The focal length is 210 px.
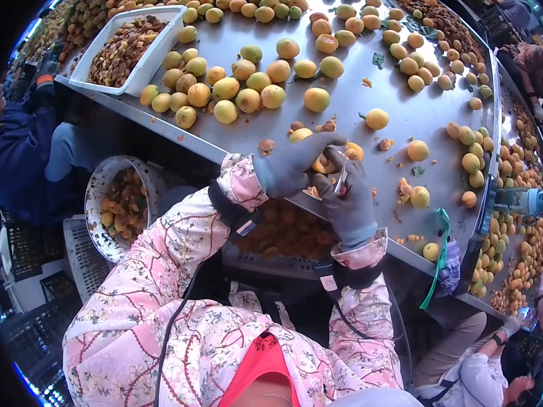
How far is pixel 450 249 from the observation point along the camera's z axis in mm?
351

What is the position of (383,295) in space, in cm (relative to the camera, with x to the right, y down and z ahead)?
(16.6, 14.1, 26.0)

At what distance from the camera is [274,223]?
626 mm

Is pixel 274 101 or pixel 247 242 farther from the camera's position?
pixel 247 242

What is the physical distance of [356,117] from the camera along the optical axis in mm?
391

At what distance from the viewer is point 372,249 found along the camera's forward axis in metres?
0.249

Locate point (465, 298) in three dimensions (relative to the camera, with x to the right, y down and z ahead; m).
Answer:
(0.560, 0.282, 0.360)

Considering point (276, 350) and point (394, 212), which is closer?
point (276, 350)

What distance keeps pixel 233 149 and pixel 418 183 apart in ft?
1.416

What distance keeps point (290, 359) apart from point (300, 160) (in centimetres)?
25.8

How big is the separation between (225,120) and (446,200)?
0.556 m

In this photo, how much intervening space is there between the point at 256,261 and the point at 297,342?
1.091ft

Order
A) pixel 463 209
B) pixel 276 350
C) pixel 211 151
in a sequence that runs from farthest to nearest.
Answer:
1. pixel 463 209
2. pixel 211 151
3. pixel 276 350

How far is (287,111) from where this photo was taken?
43.2 cm

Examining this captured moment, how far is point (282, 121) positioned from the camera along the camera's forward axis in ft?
1.420

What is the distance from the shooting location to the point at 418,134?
1.296 ft

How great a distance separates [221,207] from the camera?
0.278m

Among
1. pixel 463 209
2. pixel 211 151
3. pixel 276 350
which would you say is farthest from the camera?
pixel 463 209

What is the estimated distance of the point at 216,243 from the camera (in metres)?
0.299

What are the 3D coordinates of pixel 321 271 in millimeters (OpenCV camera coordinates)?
(74, 102, 296)

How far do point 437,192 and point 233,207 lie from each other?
1.555 feet

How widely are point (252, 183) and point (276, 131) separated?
0.222 meters

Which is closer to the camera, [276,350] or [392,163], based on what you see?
[276,350]
